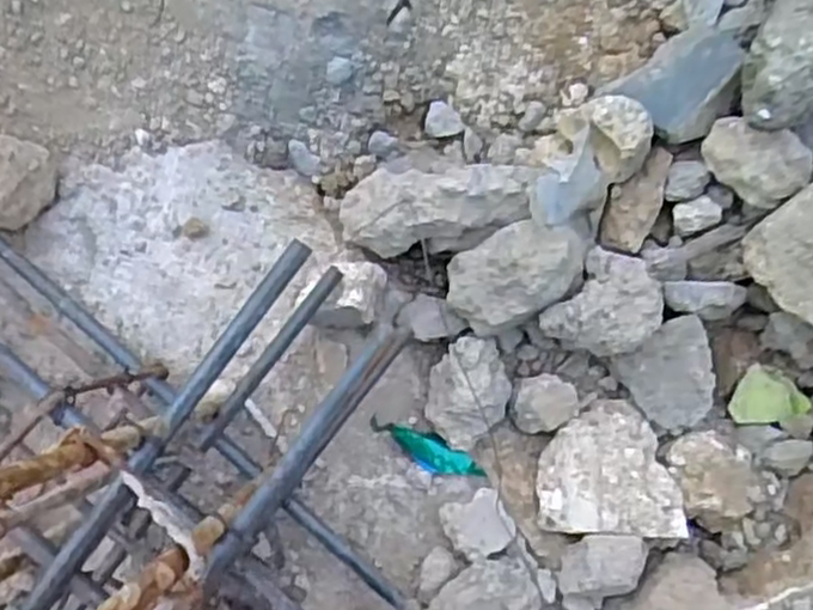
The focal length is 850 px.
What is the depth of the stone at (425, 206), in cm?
47.5
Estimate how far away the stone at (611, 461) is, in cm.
49.6
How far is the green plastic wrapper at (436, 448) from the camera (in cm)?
50.6
